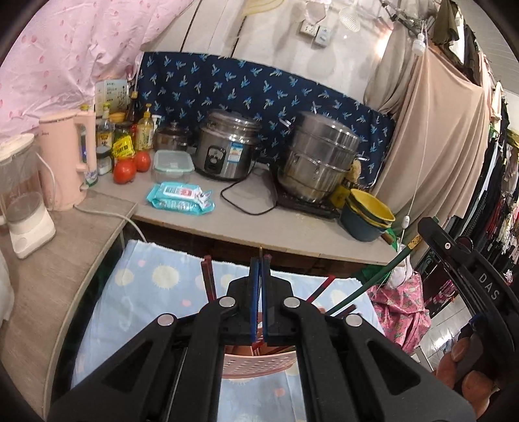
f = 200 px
The true width of the rice cooker is 8.8 inches.
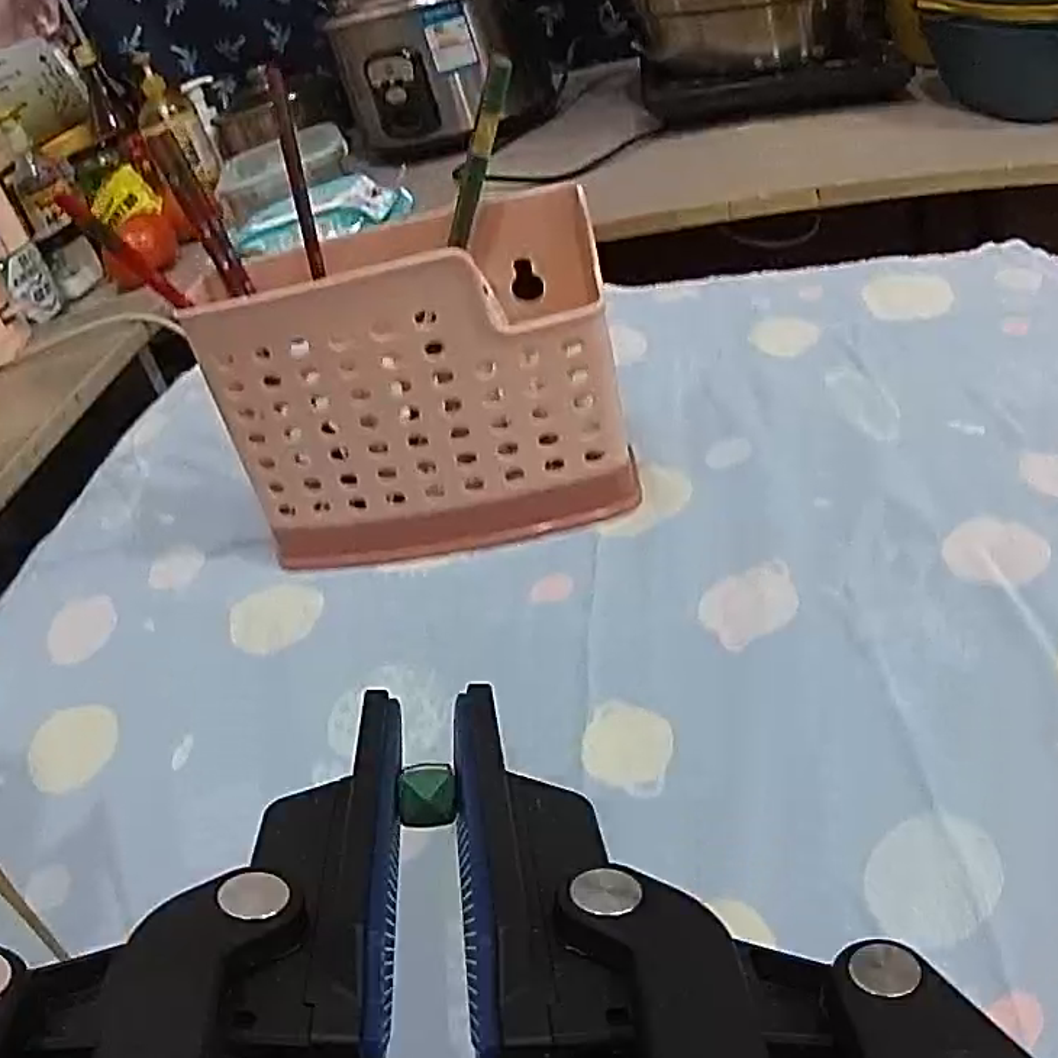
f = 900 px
The true width of the pink perforated utensil holder is 7.0 inches.
